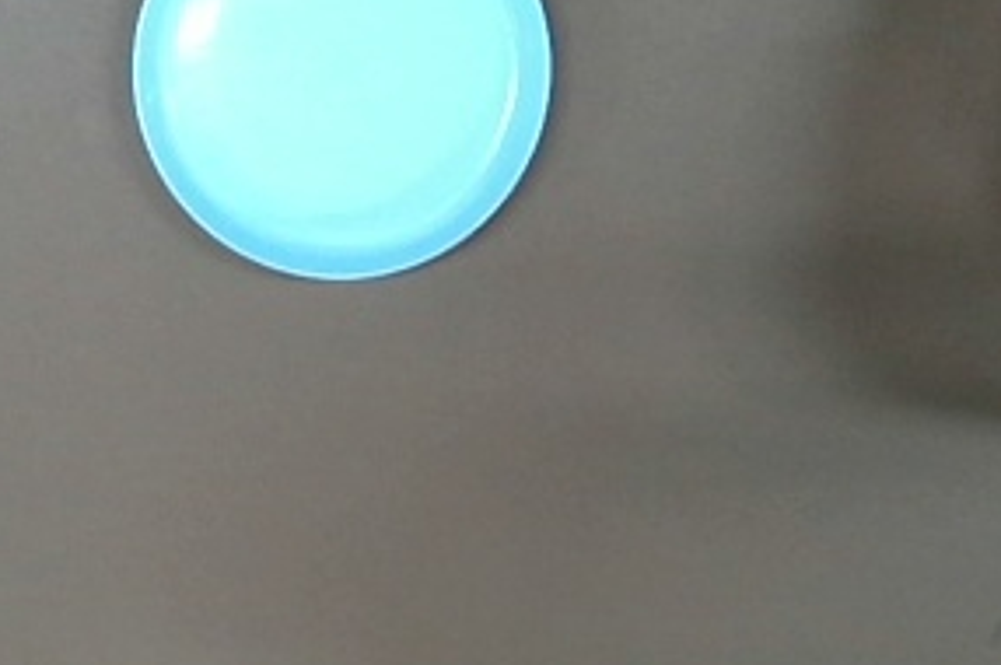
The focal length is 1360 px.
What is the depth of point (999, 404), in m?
0.632
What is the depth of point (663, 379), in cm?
63.6
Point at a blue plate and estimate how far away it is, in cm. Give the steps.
Position in the image: (341, 33)
Edge pixels: (134, 70), (551, 70)
Apparent span = 551 - 134 = 417 px
Physical span: about 18.7 cm
Depth = focal length * physical span / apparent span = 1360 * 18.7 / 417 = 61.0 cm
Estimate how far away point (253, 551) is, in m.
0.654
